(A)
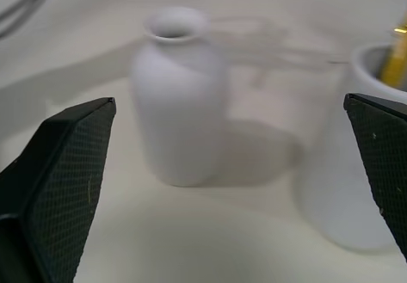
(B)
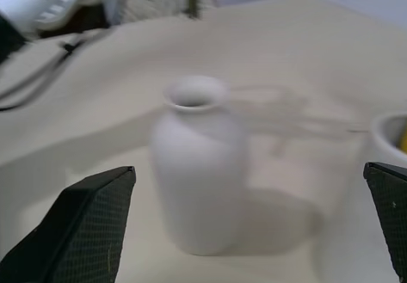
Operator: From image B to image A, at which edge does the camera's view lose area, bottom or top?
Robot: top
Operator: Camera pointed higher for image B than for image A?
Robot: yes
